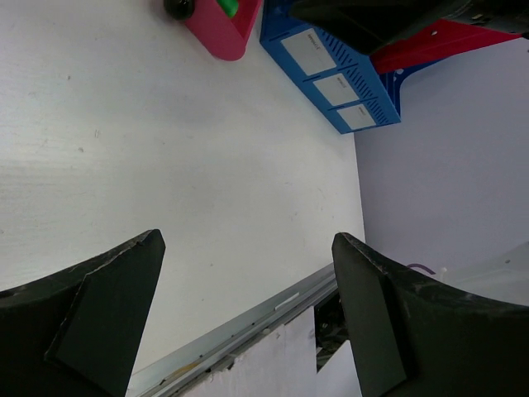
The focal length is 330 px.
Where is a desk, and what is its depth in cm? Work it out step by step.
Pixel: (165, 149)
Edges: (182, 26), (182, 345)
Size in the image = 345 − 26 = 319 px
Physical size ≈ 33.1 cm
Distance = focal length × physical size / size in the image = 330 × 33.1 / 319 = 34.2 cm
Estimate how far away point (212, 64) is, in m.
0.39
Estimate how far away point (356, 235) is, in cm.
74.4
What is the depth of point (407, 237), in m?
0.81
